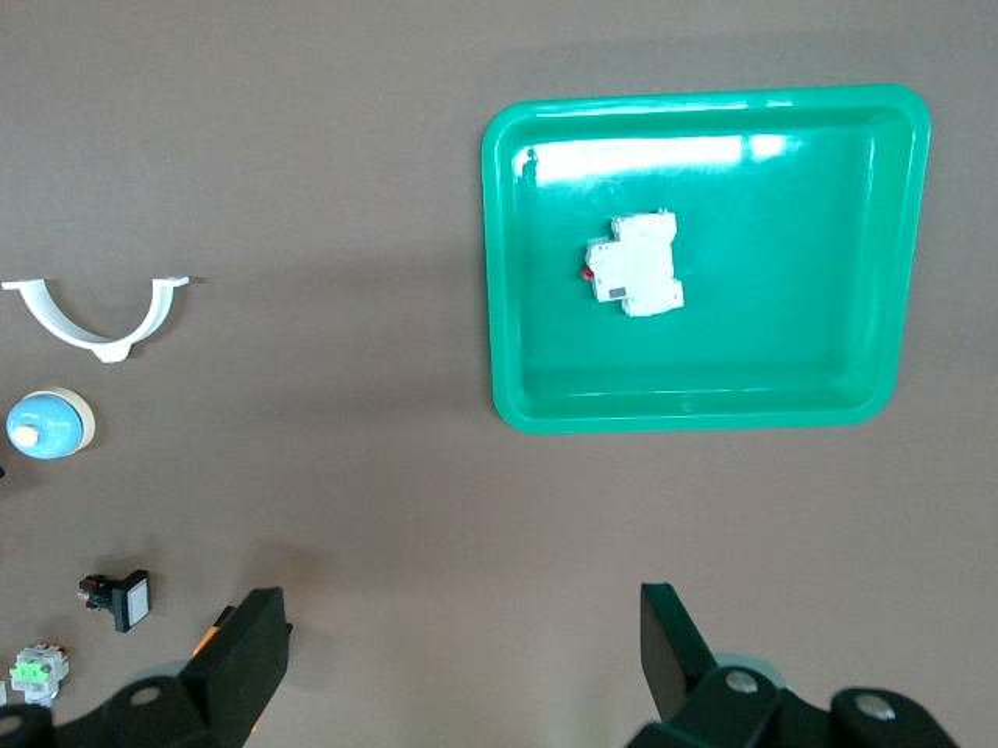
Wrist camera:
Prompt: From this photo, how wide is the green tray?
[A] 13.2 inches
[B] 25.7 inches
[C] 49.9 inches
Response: [A]

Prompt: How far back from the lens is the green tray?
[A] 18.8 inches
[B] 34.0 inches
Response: [A]

